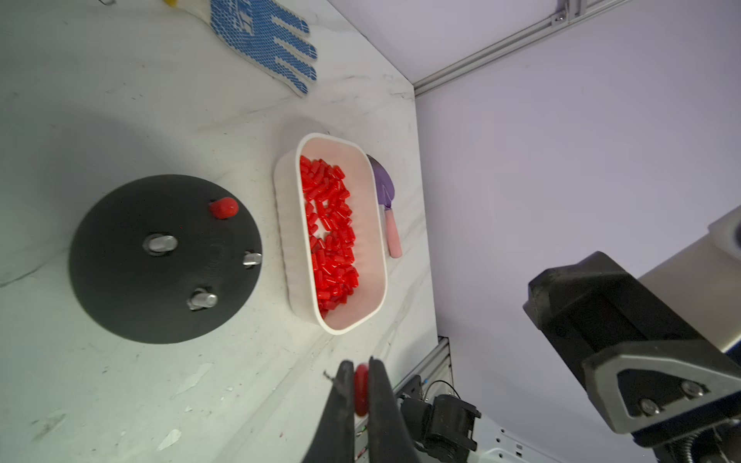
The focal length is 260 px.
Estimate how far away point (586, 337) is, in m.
0.19
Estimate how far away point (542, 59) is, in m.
0.63
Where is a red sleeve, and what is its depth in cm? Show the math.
Pixel: (224, 207)
Endpoints: (211, 213), (238, 203)
Size in pixels = √((238 - 211)² + (213 - 203)²) = 29 px
True size ≈ 1.8 cm
Distance from the camera = focal length × true size / size in pixels = 260 × 1.8 / 29 = 16.1 cm
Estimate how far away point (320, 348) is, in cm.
38.6
